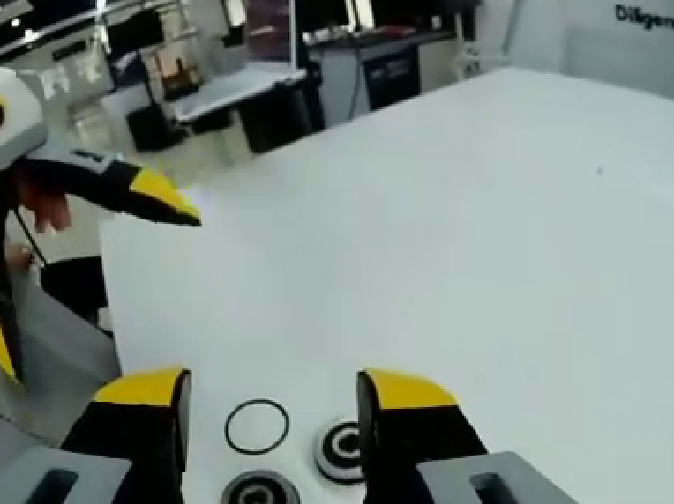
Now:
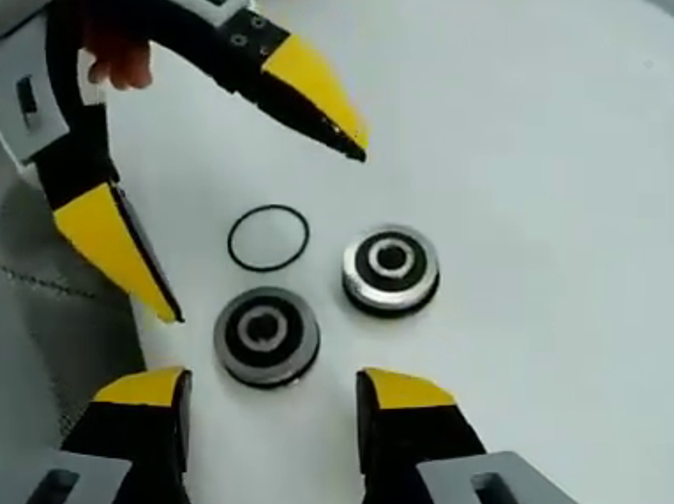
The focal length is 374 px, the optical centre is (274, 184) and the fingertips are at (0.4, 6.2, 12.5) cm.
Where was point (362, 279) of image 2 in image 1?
[329, 461]
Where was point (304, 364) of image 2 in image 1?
out of view
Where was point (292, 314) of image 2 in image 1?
[277, 490]
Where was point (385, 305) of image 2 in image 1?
[349, 477]
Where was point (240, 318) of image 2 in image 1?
[239, 493]
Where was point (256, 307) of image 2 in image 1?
[250, 485]
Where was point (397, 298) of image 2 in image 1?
[357, 470]
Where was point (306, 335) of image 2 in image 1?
out of view
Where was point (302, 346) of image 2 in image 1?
out of view
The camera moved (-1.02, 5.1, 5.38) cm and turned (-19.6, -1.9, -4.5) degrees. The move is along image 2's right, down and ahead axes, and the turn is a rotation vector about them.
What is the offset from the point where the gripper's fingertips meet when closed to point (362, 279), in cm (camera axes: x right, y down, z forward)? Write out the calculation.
In image 1: (329, 461)
Lens distortion: large, but it mostly cancels out here
With the camera's turn undone = (329, 461) rotated by (19.6, 1.9, 4.5) degrees = (318, 302)
Disparity in x = 318 − 362 = -44 px
Pixels from centre = 318 − 274 = 44 px
Depth = (focal length × move right − pixels from centre × move ahead) / disparity = (374 × (-1.02) − 44 × 5.38) / (-44) = (-381.48 − 236.72) / (-44) = -618.2 / (-44) = 14.1 cm
Right of the camera ≈ 3.4 cm
Down from the camera ≈ 3.7 cm
Offset = (right, down, depth) − fingertips = (3.4, 3.7, 14.1) − (0.4, 6.2, 12.5) = (3.0, -2.5, 1.6) cm
Is that point where the fingertips would close? no
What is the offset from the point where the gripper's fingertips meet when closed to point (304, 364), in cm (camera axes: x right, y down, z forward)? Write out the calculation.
In image 1: out of view, so can't triangulate
Estimated depth ≈ 12.9 cm
Right of the camera ≈ 1.1 cm
Down from the camera ≈ 6.8 cm
Offset = (right, down, depth) − fingertips = (1.1, 6.8, 12.9) − (0.4, 6.2, 12.5) = (0.7, 0.6, 0.4) cm
Is that point where the fingertips would close? yes
